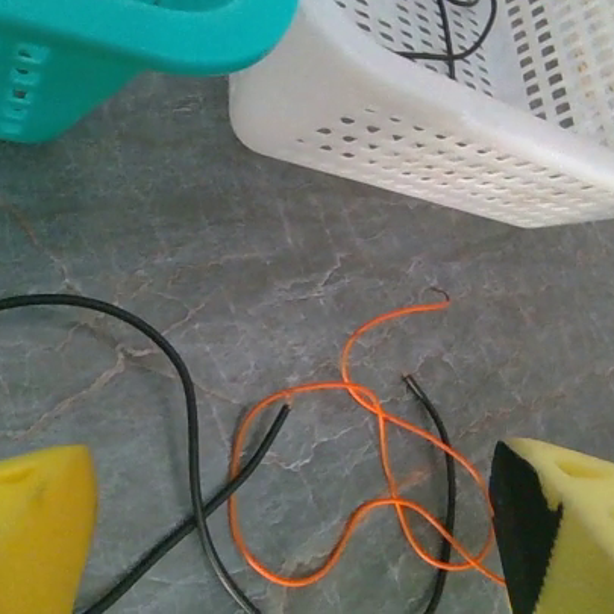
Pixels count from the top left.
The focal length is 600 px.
Would the white basket at column 599, row 106 have to move rightward in the picture to reach its centre?

no

Which side should I shove the white basket at column 599, row 106 from, left or right, so it slides out of the frame across the more distant side edge?

right

